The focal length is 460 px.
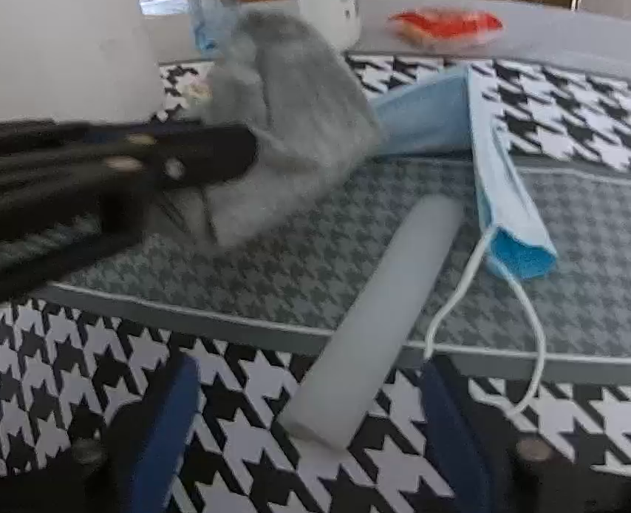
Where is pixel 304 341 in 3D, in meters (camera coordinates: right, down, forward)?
(-0.004, 0.030, 0.158)

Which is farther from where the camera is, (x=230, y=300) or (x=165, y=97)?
(x=165, y=97)

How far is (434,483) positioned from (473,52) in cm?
29.4

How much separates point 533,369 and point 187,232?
0.12 meters

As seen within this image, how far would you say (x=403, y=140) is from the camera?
0.684 ft

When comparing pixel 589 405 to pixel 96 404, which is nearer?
pixel 589 405

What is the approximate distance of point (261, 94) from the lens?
0.15 m

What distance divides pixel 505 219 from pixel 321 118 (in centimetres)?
7.3

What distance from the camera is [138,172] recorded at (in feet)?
0.29

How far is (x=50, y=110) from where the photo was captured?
19.7 centimetres

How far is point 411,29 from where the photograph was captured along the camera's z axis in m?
0.31

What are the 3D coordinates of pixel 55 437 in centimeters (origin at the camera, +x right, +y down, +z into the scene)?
(-9.6, 6.8, 13.9)

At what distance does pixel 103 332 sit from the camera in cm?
17.0

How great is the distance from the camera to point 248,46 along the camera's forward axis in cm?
14.5

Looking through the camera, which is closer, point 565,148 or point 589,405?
point 589,405

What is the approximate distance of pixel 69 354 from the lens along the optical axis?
0.538 ft

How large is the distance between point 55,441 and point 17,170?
4.38 inches
